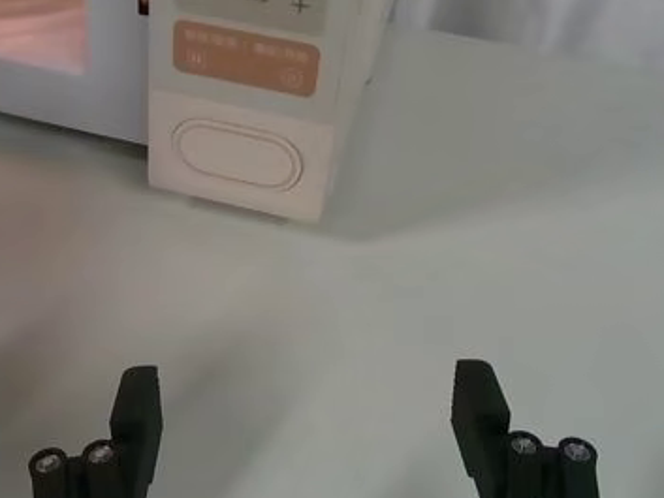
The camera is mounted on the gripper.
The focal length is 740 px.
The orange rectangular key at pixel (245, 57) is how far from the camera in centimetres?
The distance from the camera to the orange rectangular key at pixel (245, 57) is 29.4 centimetres.
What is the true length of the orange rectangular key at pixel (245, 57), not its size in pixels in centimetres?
The real-world length of the orange rectangular key at pixel (245, 57) comes to approximately 5.8 centimetres.
